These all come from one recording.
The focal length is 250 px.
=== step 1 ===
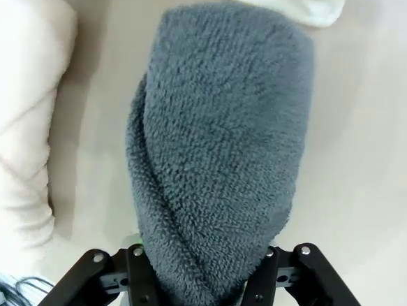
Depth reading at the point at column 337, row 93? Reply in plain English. 15.6 cm or so.
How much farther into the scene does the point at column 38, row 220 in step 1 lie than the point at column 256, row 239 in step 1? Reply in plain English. Roughly 6.6 cm.
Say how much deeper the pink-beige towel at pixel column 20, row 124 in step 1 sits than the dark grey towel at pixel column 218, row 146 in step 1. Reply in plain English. The pink-beige towel at pixel column 20, row 124 in step 1 is farther by 3.4 cm.
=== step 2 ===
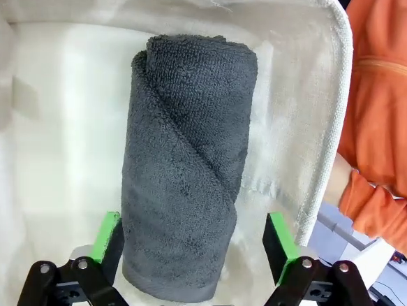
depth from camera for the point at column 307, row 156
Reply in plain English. Its depth is about 16.2 cm.
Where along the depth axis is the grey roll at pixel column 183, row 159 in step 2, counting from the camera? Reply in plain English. Close to 14.9 cm.
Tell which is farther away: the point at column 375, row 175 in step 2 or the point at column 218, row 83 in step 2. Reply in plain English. The point at column 375, row 175 in step 2 is the farther one.
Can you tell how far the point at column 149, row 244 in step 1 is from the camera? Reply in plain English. Maybe 9.7 cm.
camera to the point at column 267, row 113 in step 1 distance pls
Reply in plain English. 9.4 cm from the camera.
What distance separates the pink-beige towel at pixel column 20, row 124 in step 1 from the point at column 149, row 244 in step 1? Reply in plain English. They're about 11.1 cm apart.
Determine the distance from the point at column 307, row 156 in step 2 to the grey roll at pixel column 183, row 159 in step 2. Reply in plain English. Roughly 8.3 cm.
